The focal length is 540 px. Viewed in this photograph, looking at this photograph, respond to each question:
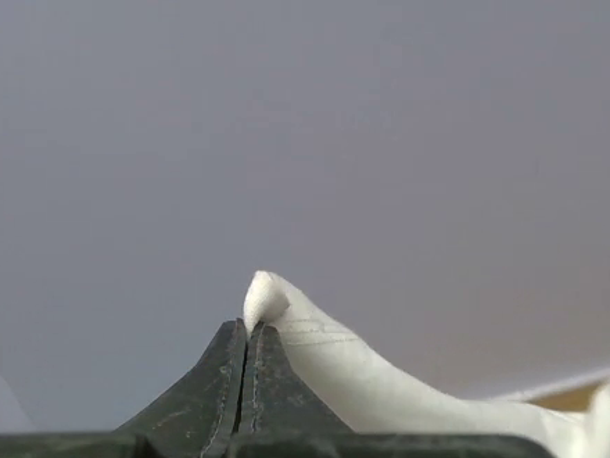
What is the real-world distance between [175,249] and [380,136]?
0.239m

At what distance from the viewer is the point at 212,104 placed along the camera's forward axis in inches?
20.04

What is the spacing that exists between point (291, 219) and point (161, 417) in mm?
497

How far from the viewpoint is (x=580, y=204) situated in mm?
628

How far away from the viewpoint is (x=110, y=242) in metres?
0.550

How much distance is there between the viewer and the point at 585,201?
628 millimetres

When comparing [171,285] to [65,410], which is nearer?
[171,285]

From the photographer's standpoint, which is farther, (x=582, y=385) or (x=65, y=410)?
(x=582, y=385)

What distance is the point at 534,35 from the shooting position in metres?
0.536

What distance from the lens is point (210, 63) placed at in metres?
0.494

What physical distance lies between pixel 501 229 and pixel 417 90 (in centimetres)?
19.5

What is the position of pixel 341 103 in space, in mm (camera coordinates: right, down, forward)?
(34, -119, 532)

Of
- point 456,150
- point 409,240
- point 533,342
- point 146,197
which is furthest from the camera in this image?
point 533,342

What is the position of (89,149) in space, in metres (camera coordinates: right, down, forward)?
(-0.203, -0.075, 0.504)

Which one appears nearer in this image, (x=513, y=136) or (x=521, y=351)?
(x=513, y=136)

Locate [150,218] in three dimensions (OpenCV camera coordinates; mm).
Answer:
(-158, -10, 547)

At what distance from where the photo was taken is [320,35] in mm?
502

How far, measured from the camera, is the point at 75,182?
0.515 m

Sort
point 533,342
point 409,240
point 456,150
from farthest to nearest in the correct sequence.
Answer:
point 533,342
point 409,240
point 456,150

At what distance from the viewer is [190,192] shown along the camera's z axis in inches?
21.36

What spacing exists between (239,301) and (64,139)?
249 millimetres

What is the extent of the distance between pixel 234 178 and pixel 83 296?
8.30 inches

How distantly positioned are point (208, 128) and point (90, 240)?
6.65 inches
